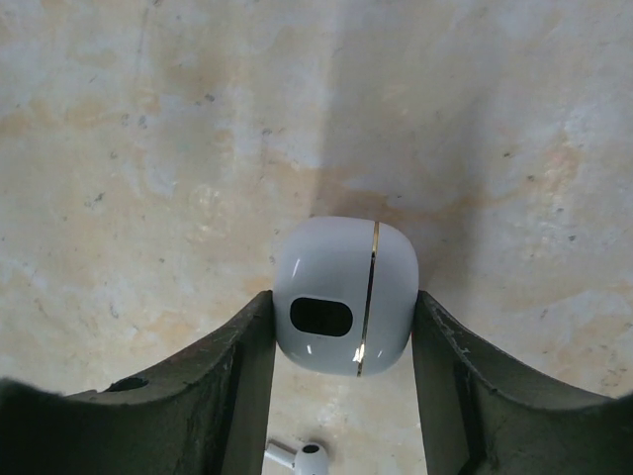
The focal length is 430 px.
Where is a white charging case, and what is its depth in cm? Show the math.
Pixel: (347, 267)
Endpoints: (336, 373), (353, 218)
Span in the image = sqrt((353 - 336)^2 + (373 - 218)^2) = 156 px
Physical span: about 4.8 cm
Depth = focal length * physical span / span in the image = 430 * 4.8 / 156 = 13.2 cm
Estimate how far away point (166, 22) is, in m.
0.136
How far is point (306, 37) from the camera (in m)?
0.129
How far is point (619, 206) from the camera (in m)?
0.130
